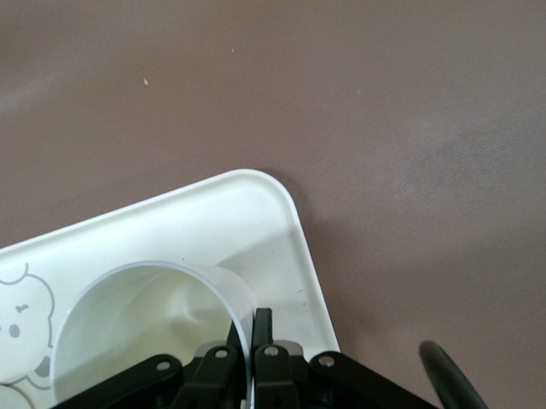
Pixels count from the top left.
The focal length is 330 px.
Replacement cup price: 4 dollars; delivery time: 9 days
depth from camera for the tray @ [214, 221]
Measure in mm. Use a full sentence. Answer: The distance between the lens and the tray @ [214, 221] is 217 mm.
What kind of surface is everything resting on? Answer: A plain, slightly shiny brown surface
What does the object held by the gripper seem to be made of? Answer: It seems to be made of smooth white plastic.
What's the distance to the spot at [432, 37] from the camera position, in mm? Use a full sentence. Answer: The range from the camera to the spot at [432, 37] is 205 mm.
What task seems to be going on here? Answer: The gripper seems to be picking up a white cup from a tray or placing it there.
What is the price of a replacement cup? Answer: A replacement cup costs 4 dollars.
Can you tell how far the spot at [174, 230] is from the camera, in mm? Use a full sentence. Answer: In this image, the depth of the spot at [174, 230] is roughly 220 mm.
